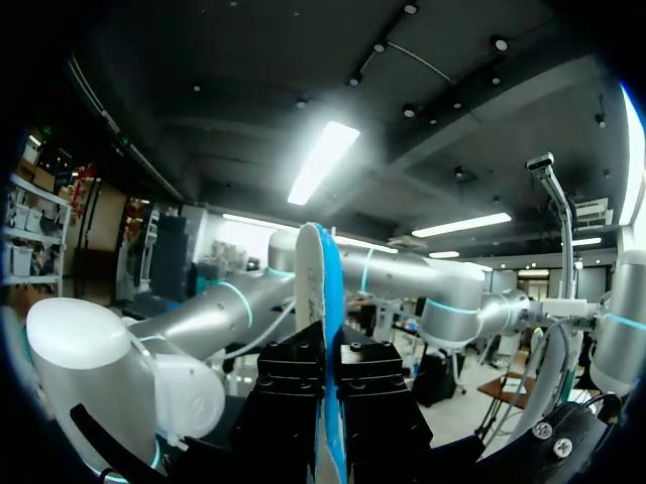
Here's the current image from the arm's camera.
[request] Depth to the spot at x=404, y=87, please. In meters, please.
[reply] roughly 1.581 meters
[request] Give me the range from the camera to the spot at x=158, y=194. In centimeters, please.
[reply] roughly 379.0 centimeters
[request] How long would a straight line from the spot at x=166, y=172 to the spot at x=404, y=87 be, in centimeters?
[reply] roughly 445.6 centimeters
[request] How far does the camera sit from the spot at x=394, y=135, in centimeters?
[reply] roughly 233.4 centimeters
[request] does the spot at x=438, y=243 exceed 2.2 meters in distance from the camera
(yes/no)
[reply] yes
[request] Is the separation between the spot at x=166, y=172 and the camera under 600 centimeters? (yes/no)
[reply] yes
